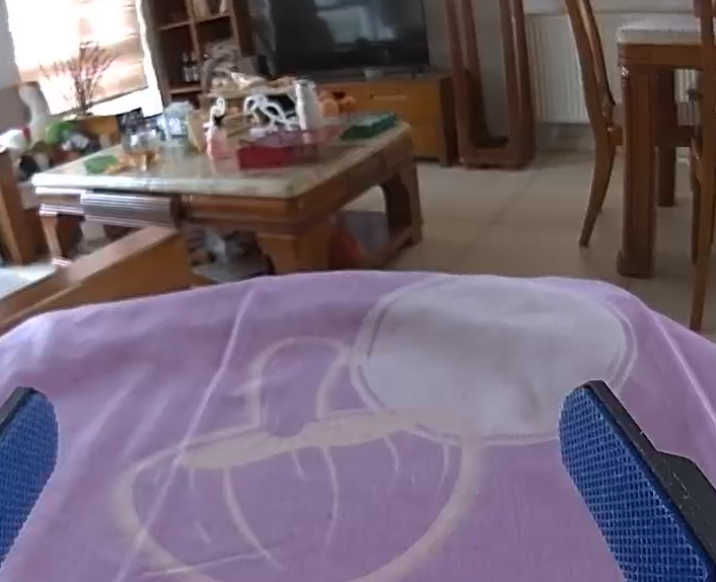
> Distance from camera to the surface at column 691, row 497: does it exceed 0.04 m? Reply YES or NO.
YES
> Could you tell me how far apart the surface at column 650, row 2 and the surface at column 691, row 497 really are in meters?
3.572
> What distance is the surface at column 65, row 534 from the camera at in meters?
0.246
